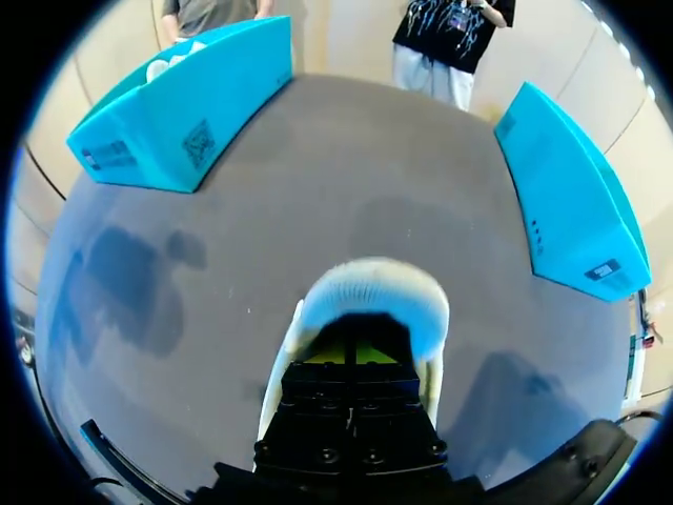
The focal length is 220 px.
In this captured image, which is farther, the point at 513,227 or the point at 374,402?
the point at 513,227

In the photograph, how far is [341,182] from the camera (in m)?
0.216

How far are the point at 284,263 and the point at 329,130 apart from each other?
18.1 centimetres

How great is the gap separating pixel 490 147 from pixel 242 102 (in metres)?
0.388

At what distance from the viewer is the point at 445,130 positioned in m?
0.282

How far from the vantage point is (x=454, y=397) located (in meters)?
0.150

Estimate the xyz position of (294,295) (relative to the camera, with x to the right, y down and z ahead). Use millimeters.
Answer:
(-45, 29, 170)

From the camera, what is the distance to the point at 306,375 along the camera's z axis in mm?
75

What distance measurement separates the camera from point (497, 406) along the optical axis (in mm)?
146

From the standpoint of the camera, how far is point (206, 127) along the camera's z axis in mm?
170

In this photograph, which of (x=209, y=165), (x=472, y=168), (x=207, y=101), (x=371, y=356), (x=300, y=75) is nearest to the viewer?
(x=371, y=356)

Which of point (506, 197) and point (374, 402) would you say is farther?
point (506, 197)

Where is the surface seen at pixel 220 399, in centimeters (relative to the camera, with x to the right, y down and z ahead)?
(-10.6, 11.4, 12.9)

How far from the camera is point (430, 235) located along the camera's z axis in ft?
0.671

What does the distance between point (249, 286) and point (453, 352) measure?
18.2 cm

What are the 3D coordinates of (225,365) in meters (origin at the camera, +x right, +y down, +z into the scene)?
(-0.100, 0.085, 0.141)

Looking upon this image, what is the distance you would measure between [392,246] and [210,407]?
0.215m

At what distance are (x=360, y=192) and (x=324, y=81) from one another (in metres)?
0.281

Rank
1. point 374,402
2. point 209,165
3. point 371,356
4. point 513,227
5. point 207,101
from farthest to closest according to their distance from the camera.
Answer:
1. point 513,227
2. point 209,165
3. point 207,101
4. point 371,356
5. point 374,402

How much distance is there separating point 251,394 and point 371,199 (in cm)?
20.4

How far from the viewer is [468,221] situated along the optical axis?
0.218 m

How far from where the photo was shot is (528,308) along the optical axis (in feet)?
0.615

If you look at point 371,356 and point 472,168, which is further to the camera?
point 472,168
